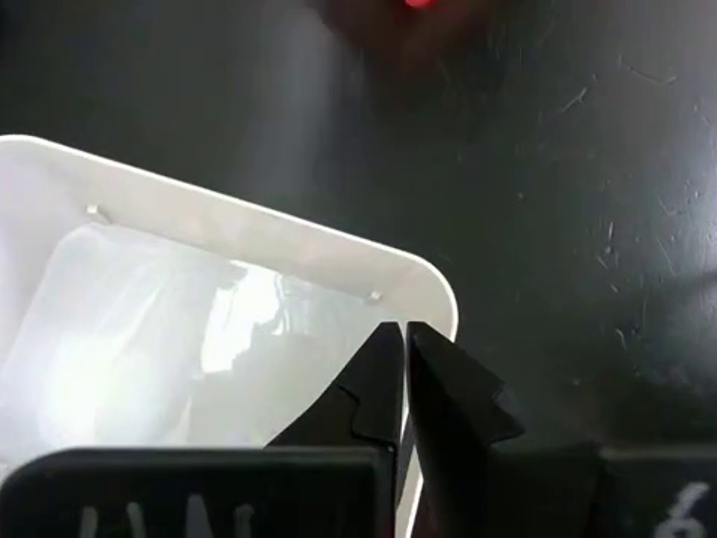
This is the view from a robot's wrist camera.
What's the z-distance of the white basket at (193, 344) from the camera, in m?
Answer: Roughly 0.25 m
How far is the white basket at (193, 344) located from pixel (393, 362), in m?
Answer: Roughly 0.19 m
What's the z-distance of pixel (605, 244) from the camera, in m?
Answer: Roughly 0.30 m
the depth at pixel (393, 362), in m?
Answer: Roughly 0.08 m
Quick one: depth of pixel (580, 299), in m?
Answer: Roughly 0.29 m
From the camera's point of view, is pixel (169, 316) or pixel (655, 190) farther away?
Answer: Pixel (655, 190)
